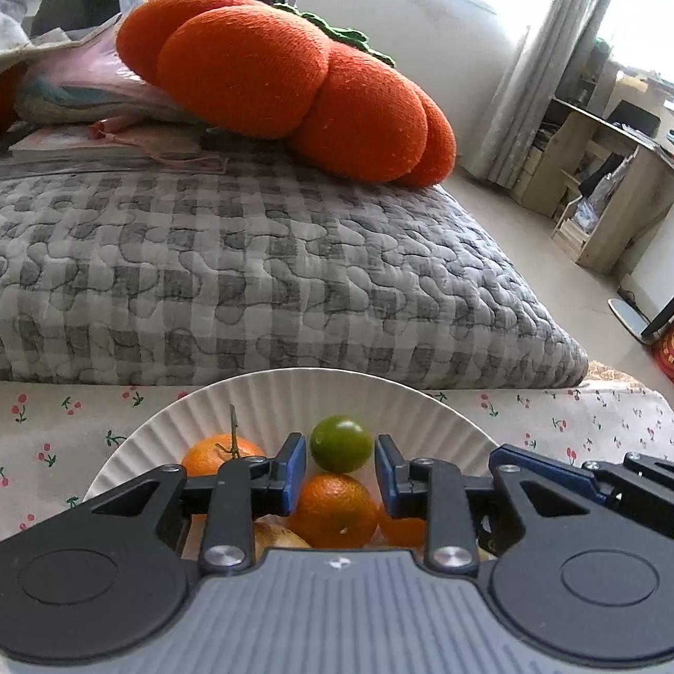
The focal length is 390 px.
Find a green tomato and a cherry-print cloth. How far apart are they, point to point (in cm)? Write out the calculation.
Green tomato: at (340, 443), depth ~ 15.8 cm
Cherry-print cloth: at (20, 452), depth ~ 15.1 cm
Difference in the image plane ~ 17.3 cm
Depth difference = 15.8 - 15.1 = 0.7 cm
Straight-line distance = sqrt(difference in the image plane**2 + depth difference**2) = sqrt(17.3**2 + 0.7**2) = 17.3 cm
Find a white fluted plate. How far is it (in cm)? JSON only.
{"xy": [277, 403], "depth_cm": 18.1}
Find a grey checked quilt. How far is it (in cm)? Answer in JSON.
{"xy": [133, 277], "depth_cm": 18.7}
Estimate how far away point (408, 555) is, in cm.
6.1
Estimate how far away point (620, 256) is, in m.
1.59
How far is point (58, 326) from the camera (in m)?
0.17
